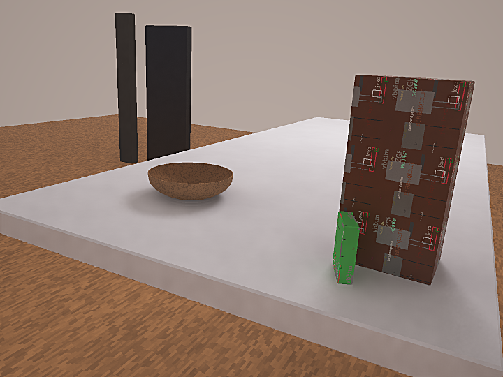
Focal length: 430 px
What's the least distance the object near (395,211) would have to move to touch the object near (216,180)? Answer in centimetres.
17.5 centimeters
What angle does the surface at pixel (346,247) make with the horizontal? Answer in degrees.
90°
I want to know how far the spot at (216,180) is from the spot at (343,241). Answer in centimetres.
29.5 centimeters
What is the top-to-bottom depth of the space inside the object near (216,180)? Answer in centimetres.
2.8 centimeters
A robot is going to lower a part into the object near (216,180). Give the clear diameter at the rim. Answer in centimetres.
11.1 centimeters
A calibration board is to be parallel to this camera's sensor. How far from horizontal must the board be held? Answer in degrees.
74°
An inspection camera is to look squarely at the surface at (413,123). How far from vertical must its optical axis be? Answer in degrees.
90°
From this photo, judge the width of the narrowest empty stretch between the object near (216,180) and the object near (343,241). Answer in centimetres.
19.3 centimeters
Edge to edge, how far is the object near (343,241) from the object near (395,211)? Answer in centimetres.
0.5 centimeters
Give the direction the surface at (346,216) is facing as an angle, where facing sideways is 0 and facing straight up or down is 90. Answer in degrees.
90°
